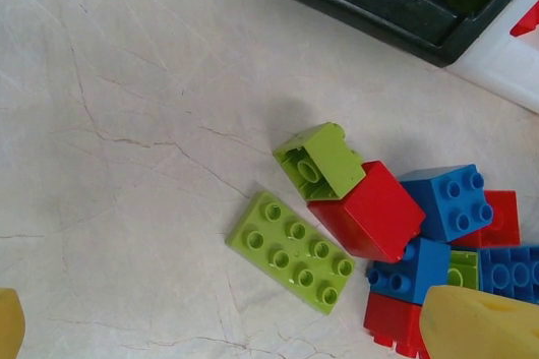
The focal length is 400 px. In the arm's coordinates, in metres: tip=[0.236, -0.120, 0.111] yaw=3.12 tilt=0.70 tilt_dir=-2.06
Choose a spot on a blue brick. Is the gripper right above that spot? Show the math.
Blue brick: at (448, 192)
Spot straight below the gripper: (144, 267)
Error right in the image ≈ 0.134 m
Error up in the image ≈ 0.034 m
Image right, in the arm's axes = (cos(yaw), sin(yaw)) = (cos(3.12), sin(3.12)) = (-1.000, 0.022)
Image up, in the arm's axes = (-sin(yaw), cos(yaw)) = (-0.022, -1.000)
Move = error right * image right + error up * image up = 0.134 * (-1.000, 0.022) + 0.034 * (-0.022, -1.000) = (-0.135, -0.031) m
Goal = tip + move = (0.236, -0.120) + (-0.135, -0.031) = (0.101, -0.151) m
Distance to move = sqrt((-0.135)^2 + (-0.031)^2) = 0.139 m
Lined up (within 0.02 m)? 0.139 >= 0.02, so no
